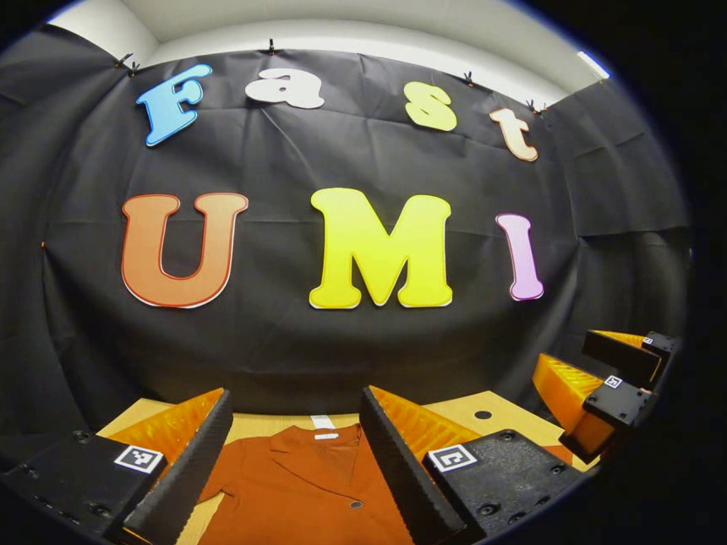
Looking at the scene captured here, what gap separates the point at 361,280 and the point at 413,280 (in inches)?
4.55

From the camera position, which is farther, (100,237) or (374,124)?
(374,124)

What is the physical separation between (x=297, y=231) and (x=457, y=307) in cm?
39.8

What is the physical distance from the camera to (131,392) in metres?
0.43

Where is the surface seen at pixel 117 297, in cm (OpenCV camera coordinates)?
(-52.1, 6.0, 40.1)

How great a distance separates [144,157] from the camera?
0.40m

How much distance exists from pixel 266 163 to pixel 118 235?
1.239 ft

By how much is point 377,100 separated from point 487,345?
735 millimetres

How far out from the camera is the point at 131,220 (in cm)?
41.0

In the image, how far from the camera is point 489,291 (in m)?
0.60

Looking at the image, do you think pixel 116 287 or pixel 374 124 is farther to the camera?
pixel 374 124

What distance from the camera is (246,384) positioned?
505mm

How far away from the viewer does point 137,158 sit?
0.39 metres

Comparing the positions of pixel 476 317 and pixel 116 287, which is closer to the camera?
pixel 116 287

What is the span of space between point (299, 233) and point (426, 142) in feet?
1.38

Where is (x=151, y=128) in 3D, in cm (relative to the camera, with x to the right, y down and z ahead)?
(-45.8, -39.8, 39.6)

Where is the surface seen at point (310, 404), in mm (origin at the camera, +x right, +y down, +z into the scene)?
(-106, 343, 544)

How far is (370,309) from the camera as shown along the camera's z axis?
561 mm

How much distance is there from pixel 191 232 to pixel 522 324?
83.3 centimetres

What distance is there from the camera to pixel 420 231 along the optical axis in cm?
58.5

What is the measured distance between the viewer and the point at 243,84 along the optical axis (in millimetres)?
473
